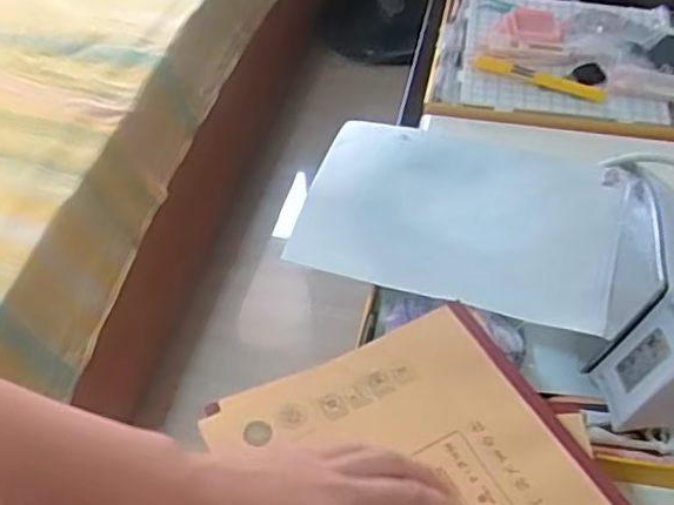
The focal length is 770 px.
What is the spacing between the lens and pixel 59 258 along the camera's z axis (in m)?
1.154

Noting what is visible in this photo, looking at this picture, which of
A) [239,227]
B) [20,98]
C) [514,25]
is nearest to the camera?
[514,25]

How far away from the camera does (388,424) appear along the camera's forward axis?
18.11 inches

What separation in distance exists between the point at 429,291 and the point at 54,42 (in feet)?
3.915

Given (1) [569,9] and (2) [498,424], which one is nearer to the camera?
(2) [498,424]

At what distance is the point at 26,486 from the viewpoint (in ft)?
1.155

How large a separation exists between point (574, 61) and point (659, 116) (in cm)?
10.8

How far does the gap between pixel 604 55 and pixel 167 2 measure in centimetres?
101.2

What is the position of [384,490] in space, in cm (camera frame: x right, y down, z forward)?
(2.4, 11.9, 38.6)

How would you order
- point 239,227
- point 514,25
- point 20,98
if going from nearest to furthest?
1. point 514,25
2. point 20,98
3. point 239,227

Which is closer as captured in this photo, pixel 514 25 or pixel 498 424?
pixel 498 424

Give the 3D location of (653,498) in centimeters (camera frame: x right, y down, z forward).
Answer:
(21.3, 16.6, 51.0)

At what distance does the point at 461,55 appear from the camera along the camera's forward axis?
0.830 metres

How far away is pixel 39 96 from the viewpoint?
137.5 cm

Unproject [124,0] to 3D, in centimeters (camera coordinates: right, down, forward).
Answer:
(-44.5, -52.8, 163.5)

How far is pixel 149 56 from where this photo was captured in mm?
1458

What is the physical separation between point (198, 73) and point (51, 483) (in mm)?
1349

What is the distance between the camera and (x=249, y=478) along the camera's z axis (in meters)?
0.379

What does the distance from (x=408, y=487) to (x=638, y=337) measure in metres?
0.194

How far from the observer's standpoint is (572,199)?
0.576m

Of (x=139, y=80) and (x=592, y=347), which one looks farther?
(x=139, y=80)

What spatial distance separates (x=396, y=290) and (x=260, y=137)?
5.016ft

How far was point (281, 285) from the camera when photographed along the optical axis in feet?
6.050
